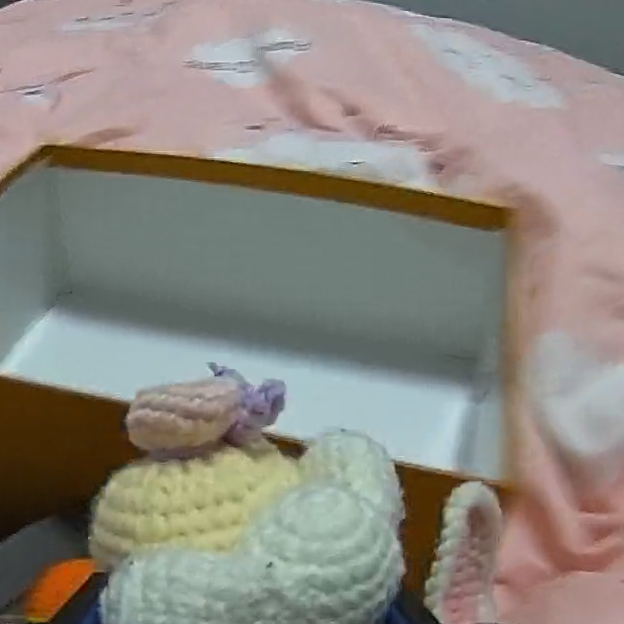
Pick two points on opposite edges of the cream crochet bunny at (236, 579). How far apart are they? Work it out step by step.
True span ≈ 4.7 cm
Edges: (110, 576), (399, 585)
Apparent span = √((399 − 110)² + (585 − 576)²) = 289 px
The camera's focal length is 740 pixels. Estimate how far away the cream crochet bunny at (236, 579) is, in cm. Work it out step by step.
Distance = focal length × true span ÷ apparent span = 740 × 4.7 ÷ 289 = 12.0 cm
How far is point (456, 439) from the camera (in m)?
0.409
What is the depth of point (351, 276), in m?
0.440
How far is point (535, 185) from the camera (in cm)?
50.3
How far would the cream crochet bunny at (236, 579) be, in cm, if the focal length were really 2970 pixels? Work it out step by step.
Distance = focal length × true span ÷ apparent span = 2970 × 4.7 ÷ 289 = 48.3 cm
